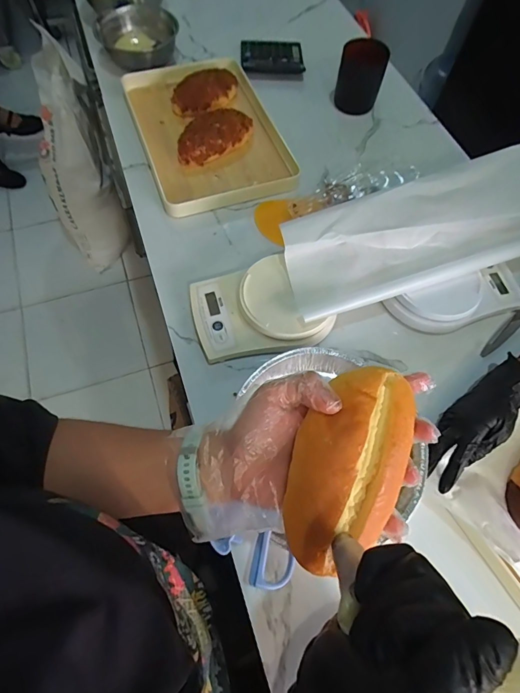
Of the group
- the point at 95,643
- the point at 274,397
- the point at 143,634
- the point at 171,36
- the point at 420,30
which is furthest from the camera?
the point at 420,30

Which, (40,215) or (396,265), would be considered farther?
(40,215)

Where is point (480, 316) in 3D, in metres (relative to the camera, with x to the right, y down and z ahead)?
(0.299, -0.040, 0.518)

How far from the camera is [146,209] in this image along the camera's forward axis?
0.60 meters

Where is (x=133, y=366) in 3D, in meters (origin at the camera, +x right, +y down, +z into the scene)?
(-0.443, 0.069, 1.332)

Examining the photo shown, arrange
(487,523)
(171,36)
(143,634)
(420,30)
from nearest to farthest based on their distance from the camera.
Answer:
1. (143,634)
2. (487,523)
3. (171,36)
4. (420,30)

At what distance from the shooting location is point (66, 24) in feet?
5.90

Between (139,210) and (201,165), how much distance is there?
5.13 inches

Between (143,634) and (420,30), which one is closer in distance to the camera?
(143,634)

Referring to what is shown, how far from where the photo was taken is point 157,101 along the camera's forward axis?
682mm

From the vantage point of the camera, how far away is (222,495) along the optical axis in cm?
26.7

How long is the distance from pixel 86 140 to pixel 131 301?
526 millimetres

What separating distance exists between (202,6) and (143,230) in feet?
2.25

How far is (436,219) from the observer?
50.4 cm

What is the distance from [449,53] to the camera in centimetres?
146.1

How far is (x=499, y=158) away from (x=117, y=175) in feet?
2.52

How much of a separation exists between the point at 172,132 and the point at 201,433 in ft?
1.97

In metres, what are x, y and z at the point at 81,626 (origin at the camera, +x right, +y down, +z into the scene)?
(-0.080, 0.126, 0.172)

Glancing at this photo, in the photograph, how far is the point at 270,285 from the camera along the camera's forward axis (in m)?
0.50

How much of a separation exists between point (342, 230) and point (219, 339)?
0.21 m

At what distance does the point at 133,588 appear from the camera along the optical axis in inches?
7.95

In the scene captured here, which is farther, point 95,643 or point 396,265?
point 396,265

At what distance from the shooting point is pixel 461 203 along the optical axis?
507mm
